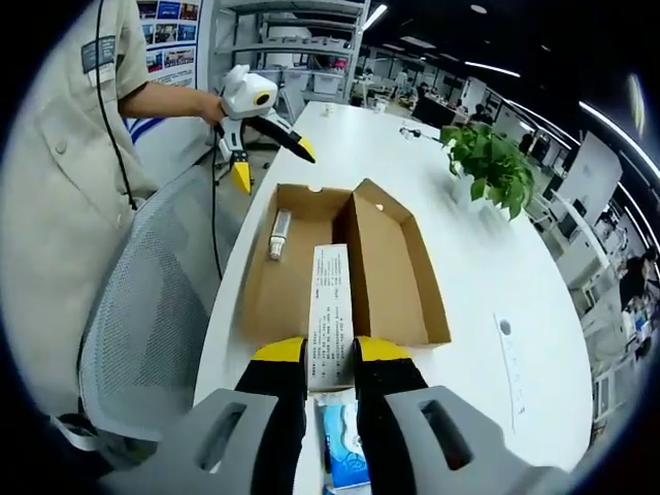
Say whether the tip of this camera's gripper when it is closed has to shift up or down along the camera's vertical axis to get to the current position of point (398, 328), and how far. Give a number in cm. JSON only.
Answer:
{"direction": "down", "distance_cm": 6.3}

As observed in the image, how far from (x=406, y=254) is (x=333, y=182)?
30.4 centimetres

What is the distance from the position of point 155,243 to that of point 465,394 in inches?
22.10

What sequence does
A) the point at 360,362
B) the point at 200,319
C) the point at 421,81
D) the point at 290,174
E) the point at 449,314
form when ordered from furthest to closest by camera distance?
the point at 421,81, the point at 290,174, the point at 449,314, the point at 200,319, the point at 360,362

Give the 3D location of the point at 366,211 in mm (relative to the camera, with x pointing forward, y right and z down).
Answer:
(408, 67, -61)

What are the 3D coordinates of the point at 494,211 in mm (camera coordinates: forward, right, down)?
(689, 656, -128)

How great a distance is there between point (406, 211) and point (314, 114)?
969mm

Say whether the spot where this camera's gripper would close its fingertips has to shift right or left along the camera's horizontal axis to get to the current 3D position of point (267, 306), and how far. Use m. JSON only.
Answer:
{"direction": "left", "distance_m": 0.113}

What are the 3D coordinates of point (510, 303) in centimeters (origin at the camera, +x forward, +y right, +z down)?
(39.7, 45.7, 15.3)

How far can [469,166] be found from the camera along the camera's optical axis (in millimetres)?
524

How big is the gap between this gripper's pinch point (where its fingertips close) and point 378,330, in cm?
13.8

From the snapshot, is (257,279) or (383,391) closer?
(383,391)

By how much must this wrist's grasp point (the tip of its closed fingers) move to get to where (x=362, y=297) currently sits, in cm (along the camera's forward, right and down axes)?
(15.6, 3.0, 1.7)

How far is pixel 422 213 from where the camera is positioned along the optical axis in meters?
0.572

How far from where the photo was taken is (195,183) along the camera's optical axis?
31.9cm

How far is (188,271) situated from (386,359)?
34.8cm

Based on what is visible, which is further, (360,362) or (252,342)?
(252,342)

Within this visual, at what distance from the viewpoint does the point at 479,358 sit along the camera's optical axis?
30.3cm

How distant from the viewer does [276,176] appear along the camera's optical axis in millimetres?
584

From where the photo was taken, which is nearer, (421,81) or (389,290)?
(389,290)

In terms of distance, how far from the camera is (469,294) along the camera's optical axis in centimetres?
40.4

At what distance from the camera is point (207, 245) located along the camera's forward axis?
364 mm

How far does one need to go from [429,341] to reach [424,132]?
1415 mm

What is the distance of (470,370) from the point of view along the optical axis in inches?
11.27

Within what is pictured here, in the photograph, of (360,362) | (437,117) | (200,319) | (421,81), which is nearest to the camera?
(360,362)

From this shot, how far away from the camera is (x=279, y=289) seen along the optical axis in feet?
1.157

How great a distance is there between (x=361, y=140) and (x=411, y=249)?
2.144 feet
